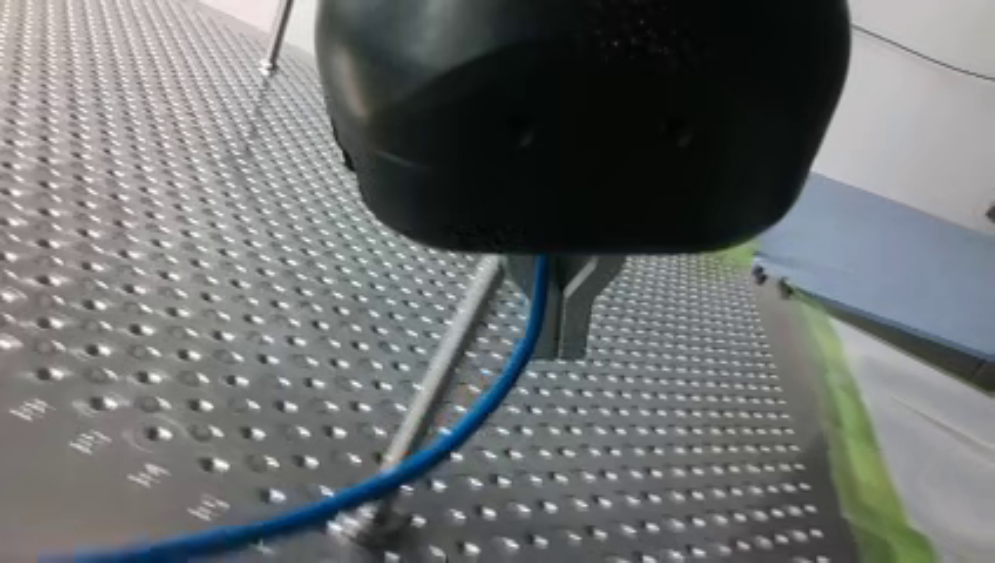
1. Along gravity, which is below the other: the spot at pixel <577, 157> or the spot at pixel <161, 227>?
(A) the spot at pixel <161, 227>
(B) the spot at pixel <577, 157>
A
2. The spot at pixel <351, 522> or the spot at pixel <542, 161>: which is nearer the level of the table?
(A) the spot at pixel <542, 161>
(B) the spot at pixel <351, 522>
B
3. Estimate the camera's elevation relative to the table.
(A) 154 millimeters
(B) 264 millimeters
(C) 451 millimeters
A
